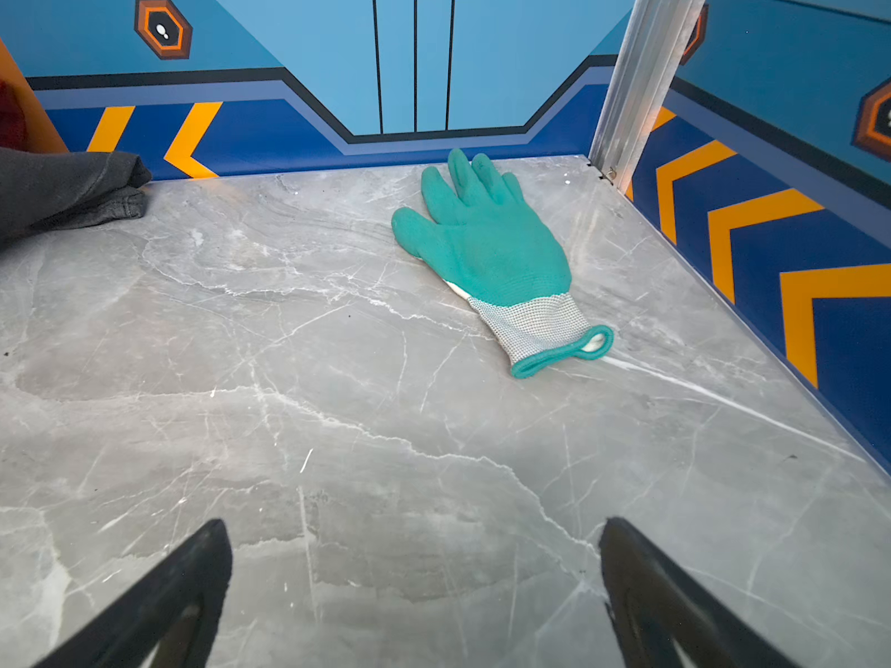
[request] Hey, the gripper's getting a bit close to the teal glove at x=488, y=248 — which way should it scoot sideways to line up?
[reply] right
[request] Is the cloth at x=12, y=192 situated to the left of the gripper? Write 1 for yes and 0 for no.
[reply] 1
